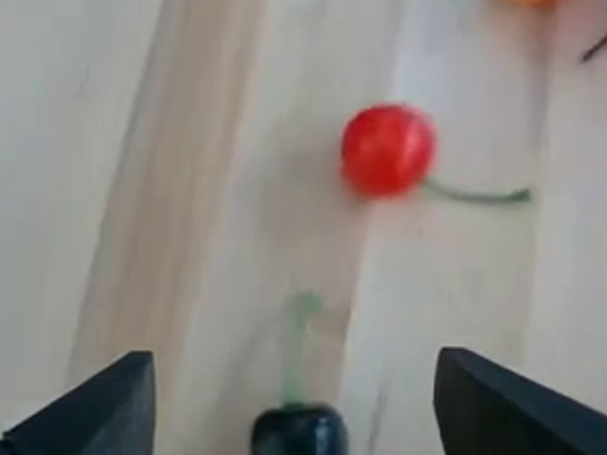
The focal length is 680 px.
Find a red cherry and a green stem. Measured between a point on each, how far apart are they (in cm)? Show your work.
Red cherry: pixel (391, 132), depth ≈ 18.0 cm
Green stem: pixel (480, 199), depth ≈ 19.3 cm
Difference across the image ≈ 3.3 cm
Depth difference = 19.3 − 18.0 = 1.3 cm
Total distance = √(difference across the image² + depth difference²) = √(3.3² + 1.3²) = 3.5 cm
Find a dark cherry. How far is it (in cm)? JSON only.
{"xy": [299, 433], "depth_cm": 15.9}
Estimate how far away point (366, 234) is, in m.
0.193
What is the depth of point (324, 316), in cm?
18.7
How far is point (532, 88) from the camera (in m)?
0.202
